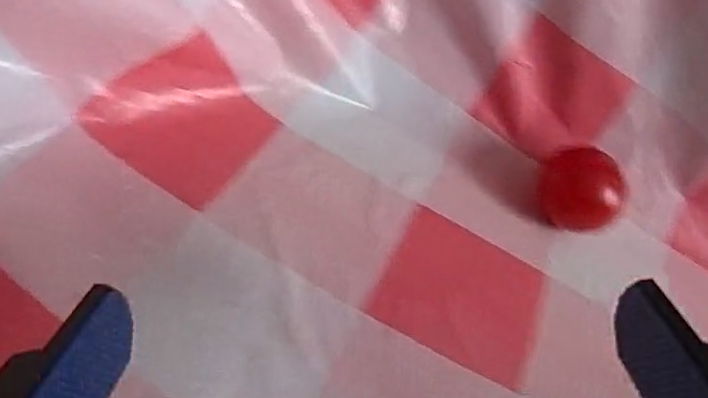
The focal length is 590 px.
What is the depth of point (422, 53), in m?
0.246
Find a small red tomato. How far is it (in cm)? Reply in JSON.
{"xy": [582, 191], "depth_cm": 21.8}
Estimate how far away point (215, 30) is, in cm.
19.8
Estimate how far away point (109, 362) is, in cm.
9.5
